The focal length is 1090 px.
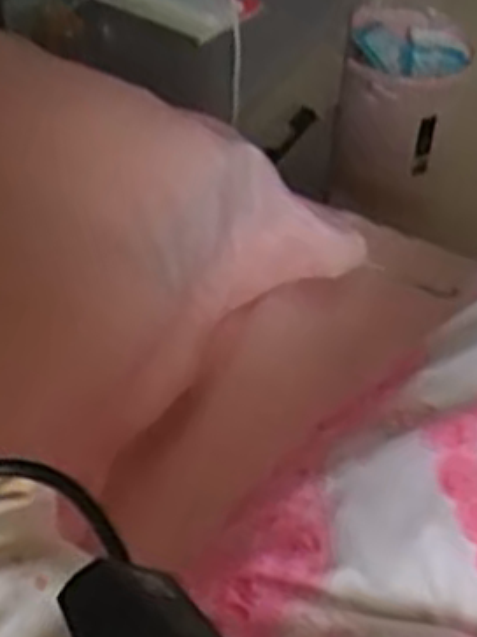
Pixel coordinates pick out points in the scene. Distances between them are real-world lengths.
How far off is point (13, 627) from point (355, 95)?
1542 millimetres

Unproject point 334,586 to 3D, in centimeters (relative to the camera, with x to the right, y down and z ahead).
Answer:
(4.7, 13.0, 54.9)

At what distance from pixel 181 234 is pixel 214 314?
66 millimetres

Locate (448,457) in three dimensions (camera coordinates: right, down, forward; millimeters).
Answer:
(111, 73, 579)

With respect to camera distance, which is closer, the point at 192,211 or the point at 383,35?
the point at 192,211

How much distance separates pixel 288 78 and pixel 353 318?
2.342 ft

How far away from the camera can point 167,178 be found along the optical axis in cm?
78.6

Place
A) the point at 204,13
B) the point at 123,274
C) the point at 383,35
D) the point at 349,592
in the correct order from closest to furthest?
the point at 349,592 → the point at 123,274 → the point at 204,13 → the point at 383,35

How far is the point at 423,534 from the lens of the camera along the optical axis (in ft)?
1.834

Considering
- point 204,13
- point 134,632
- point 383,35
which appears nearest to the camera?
point 134,632

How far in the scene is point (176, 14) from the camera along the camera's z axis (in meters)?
1.300

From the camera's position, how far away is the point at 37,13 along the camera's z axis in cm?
124.9

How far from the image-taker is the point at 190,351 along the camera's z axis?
0.799 m

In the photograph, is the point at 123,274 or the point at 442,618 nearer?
the point at 442,618

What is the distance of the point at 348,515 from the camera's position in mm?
567

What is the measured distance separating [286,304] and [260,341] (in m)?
0.036

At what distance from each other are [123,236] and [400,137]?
1.127 meters

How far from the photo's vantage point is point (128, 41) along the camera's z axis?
1318 millimetres

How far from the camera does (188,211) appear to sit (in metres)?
0.794

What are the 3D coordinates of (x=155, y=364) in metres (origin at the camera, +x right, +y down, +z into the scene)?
(-0.058, 0.031, 0.789)

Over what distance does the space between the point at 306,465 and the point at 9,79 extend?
386mm

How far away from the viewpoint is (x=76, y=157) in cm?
78.6
